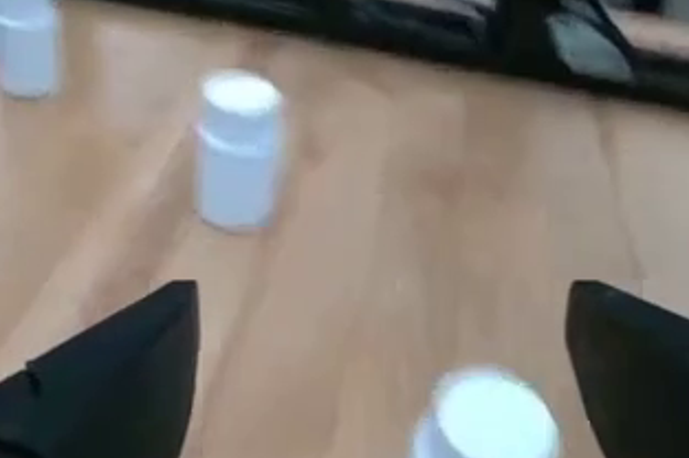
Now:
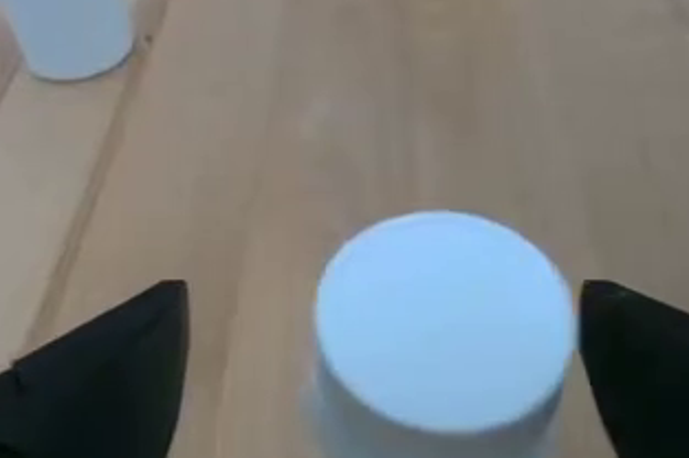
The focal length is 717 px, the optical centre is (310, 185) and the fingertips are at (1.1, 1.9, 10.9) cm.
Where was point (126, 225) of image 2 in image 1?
[265, 340]
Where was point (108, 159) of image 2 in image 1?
[252, 292]
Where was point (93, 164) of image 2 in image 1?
[242, 292]
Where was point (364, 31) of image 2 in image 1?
[428, 238]
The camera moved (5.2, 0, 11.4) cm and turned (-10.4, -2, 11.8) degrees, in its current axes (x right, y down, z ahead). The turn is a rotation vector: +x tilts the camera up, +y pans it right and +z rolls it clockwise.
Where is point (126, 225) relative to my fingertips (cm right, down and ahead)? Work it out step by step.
Match in image 1: (265, 340)
Lens distortion: small
Corrected for the turn = (265, 340) rotated by (10.4, 2, -11.8) degrees = (309, 212)
Disparity in x = 309 - 126 = 183 px
Pixels from centre = 309 - 310 = -1 px
Depth = (focal length · move right - pixels from centre · move ahead) / disparity = (717 · 5.2 - (-1) · 11.4) / 183 = (3728.4 - (-11.4)) / 183 = 3739.8 / 183 = 20.4 cm
Right of the camera = (x - centre x) · depth / focal length = (126 - 310) · 20.4 / 717 = -5.2 cm
Down from the camera = (y - centre y) · depth / focal length = (225 - 185) · 20.4 / 717 = 1.1 cm
Offset = (right, down, depth) - fingertips = (-5.2, 1.1, 20.4) - (1.1, 1.9, 10.9) = (-6.3, -0.8, 9.5) cm
If I closed now, would that point be between the fingertips? no
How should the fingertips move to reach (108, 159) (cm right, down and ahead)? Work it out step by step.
Match in image 1: (252, 292)
Lens distortion: small
Corrected for the turn = (252, 292) rotated by (10.4, 2, -11.8) degrees = (287, 169)
Disparity in x = 287 - 108 = 179 px
Pixels from centre = 287 - 310 = -23 px
Depth = (focal length · move right - pixels from centre · move ahead) / disparity = (717 · 5.2 - (-23) · 11.4) / 179 = (3728.4 - (-262.2)) / 179 = 3990.6 / 179 = 22.3 cm
Right of the camera = (x - centre x) · depth / focal length = (108 - 310) · 22.3 / 717 = -6.3 cm
Down from the camera = (y - centre y) · depth / focal length = (159 - 185) · 22.3 / 717 = -0.8 cm
Offset = (right, down, depth) - fingertips = (-6.3, -0.8, 22.3) - (1.1, 1.9, 10.9) = (-7.4, -2.7, 11.4) cm
If I closed now, would that point be between the fingertips? no
